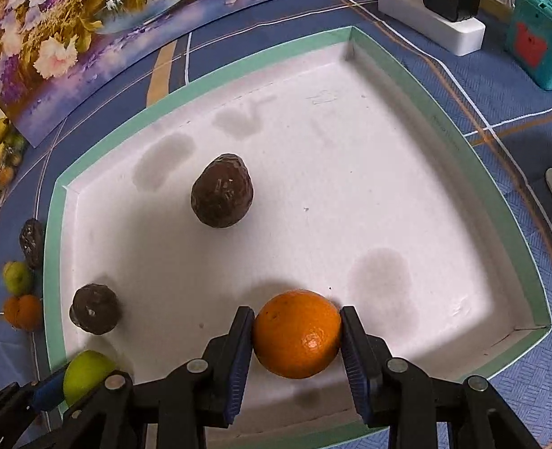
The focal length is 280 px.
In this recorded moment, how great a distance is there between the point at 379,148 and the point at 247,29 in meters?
0.217

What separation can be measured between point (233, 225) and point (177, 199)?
0.050 meters

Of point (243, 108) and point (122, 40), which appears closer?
point (243, 108)

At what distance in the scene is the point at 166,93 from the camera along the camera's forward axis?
22.3 centimetres

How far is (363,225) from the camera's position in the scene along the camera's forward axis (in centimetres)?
13.8

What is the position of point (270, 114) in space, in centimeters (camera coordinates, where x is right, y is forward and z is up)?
(-0.5, 18.4, 7.8)

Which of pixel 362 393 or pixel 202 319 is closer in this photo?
pixel 362 393

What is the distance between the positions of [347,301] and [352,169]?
74mm

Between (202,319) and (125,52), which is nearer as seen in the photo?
(202,319)

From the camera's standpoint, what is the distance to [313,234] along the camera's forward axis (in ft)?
0.471

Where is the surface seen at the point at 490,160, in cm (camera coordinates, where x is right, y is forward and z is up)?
(13.3, 13.2, 4.3)

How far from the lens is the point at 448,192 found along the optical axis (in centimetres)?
13.1

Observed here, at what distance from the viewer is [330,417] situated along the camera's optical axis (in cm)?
10.7

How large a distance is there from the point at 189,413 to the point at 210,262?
0.102 meters

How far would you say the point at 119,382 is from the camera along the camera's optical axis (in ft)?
0.210

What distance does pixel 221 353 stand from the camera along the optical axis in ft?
0.274

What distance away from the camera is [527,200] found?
117mm

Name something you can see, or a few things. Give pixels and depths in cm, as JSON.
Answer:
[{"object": "power strip", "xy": [434, 26], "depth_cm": 17.4}, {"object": "orange", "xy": [297, 333], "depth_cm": 9.5}]
